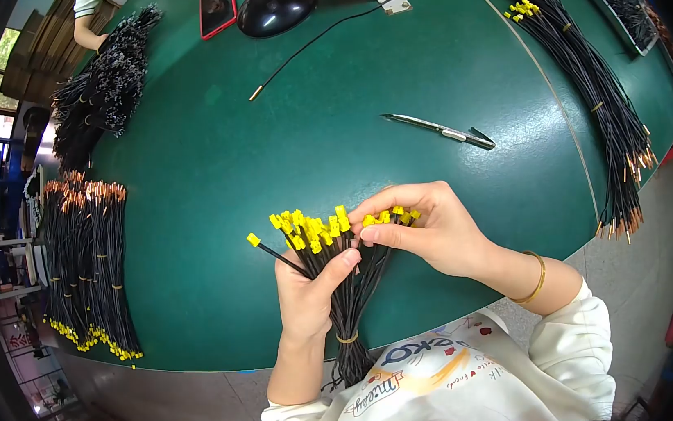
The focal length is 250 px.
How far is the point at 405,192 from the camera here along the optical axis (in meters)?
0.18

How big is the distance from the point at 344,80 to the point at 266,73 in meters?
0.11

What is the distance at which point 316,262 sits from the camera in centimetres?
20.1

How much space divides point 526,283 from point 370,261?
0.16 m

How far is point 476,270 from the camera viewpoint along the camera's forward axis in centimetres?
17.2

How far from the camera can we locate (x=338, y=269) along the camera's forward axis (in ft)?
0.64

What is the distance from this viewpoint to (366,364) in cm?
28.5

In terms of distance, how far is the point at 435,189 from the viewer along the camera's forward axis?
178 mm

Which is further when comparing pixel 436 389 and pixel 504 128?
pixel 504 128

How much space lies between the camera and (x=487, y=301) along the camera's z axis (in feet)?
0.85

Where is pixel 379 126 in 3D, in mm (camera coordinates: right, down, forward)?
(51, -97, 278)

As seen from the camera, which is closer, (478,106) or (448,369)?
(448,369)

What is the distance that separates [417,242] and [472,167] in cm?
14.3

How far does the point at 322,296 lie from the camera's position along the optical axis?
0.20 m

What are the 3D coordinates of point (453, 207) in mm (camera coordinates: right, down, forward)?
(88, -2, 176)

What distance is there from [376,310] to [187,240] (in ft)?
0.96

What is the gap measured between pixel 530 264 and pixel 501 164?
0.12 m

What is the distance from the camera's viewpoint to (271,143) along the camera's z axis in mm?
305

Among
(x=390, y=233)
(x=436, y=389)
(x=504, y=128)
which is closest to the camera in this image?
(x=390, y=233)

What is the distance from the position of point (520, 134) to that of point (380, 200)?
22.3cm

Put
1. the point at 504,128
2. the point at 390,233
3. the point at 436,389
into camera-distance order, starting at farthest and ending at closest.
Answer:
the point at 504,128
the point at 436,389
the point at 390,233

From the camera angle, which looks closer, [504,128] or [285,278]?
[285,278]

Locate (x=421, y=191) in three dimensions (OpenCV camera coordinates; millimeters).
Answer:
(63, -14, 181)
